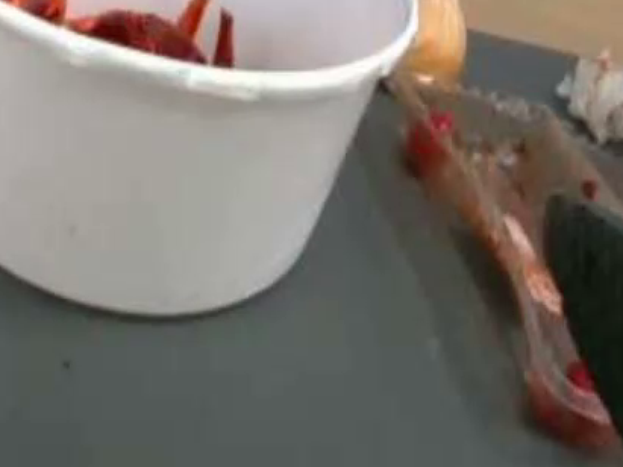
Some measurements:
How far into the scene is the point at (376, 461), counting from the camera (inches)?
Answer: 10.9 inches
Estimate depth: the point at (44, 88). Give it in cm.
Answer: 21.7 centimeters
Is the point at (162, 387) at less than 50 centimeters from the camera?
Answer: Yes
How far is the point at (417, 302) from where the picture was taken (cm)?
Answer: 34.9 centimeters
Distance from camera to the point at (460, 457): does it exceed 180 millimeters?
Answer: Yes
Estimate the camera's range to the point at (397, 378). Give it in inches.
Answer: 12.2 inches
